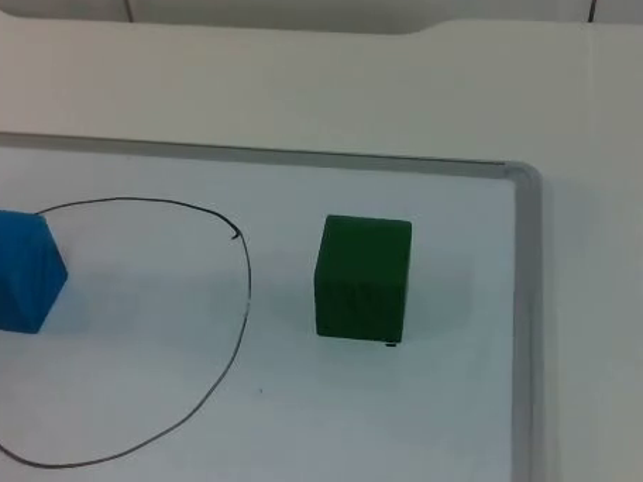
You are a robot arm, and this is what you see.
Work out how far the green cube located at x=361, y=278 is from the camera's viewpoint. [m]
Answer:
0.450 m
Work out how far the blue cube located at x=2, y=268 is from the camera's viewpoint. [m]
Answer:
0.455 m
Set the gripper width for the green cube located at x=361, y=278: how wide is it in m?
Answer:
0.050 m
